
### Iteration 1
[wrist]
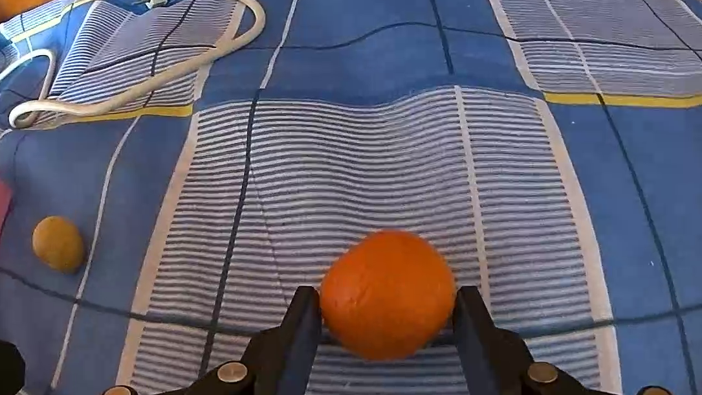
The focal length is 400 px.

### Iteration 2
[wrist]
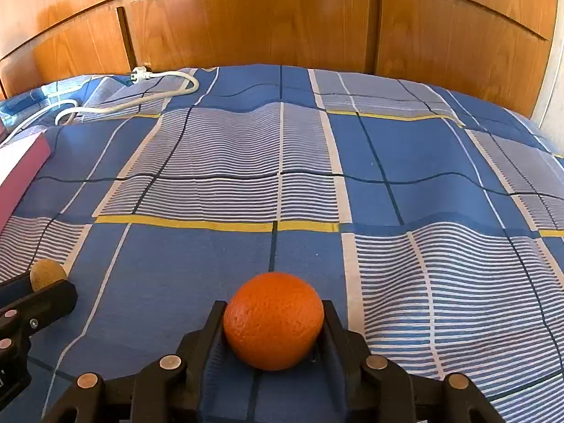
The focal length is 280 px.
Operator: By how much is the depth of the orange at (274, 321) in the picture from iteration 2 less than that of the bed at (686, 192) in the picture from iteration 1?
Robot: 4.9 cm
